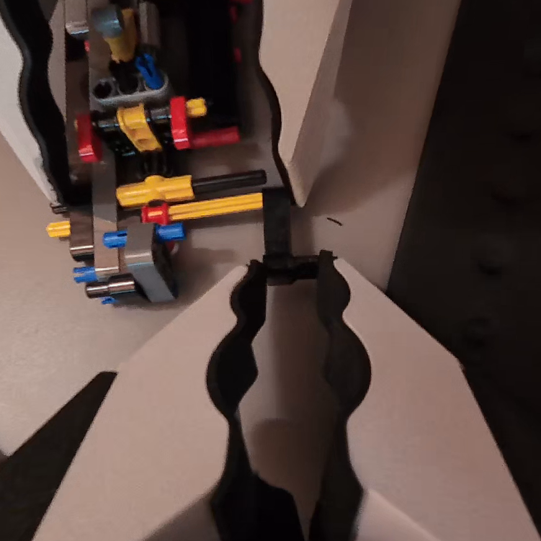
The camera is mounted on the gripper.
> Depth estimate for point [118, 438], please.
79 mm
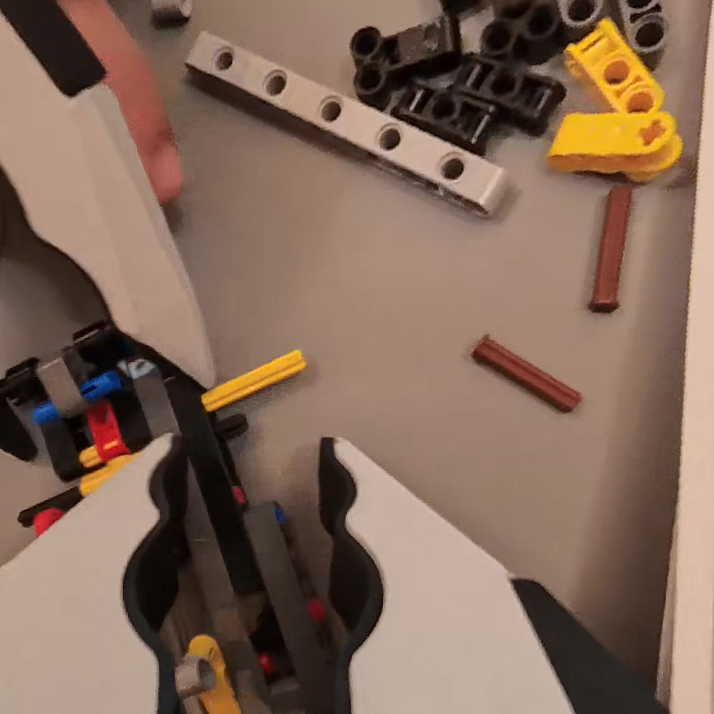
> Depth estimate for point [511, 5], please.
165 mm
